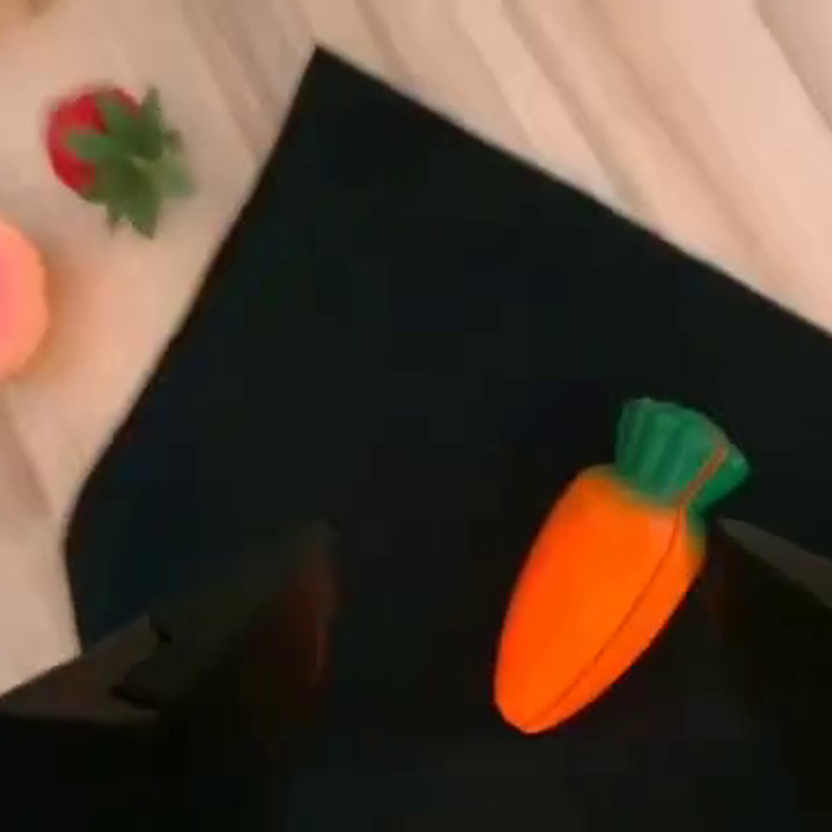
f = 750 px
From the viewpoint of someone looking out from the camera, is the carrot on their left or right?
[A] left [B] right
[B]
Ignoring the half of the frame that the carrot is in, which half remains to look at, left or right?
[A] right [B] left
[B]
